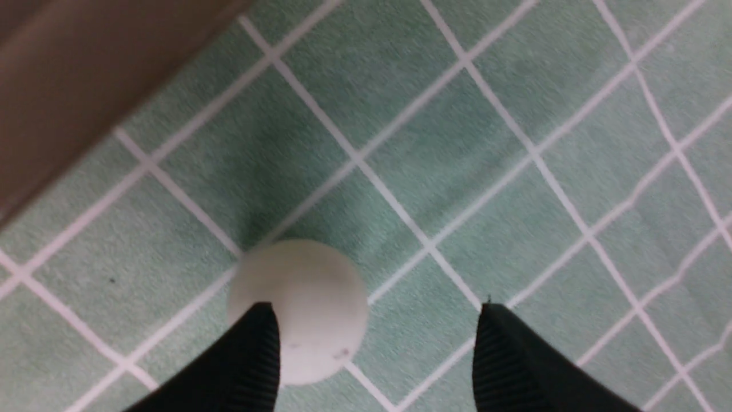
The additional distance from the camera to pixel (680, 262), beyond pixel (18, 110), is 6.4cm.
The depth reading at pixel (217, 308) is 16.1cm.
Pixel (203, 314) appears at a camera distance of 16.0cm.
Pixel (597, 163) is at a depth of 18.4cm.
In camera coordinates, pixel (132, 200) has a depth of 14.9cm.
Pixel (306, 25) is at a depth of 15.2cm.
